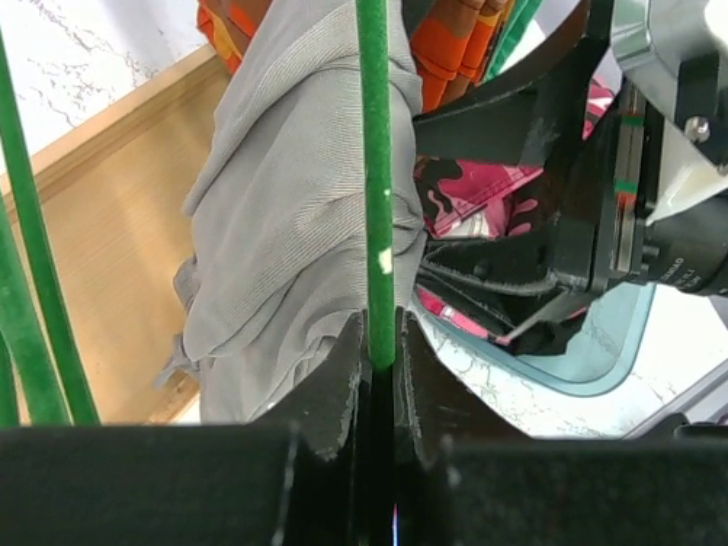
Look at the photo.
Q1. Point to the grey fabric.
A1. [288, 180]

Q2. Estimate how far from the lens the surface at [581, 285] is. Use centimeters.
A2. 16.7 cm

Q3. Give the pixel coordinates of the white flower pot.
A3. no white flower pot in view

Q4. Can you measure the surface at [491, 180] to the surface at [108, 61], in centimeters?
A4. 41.0 cm

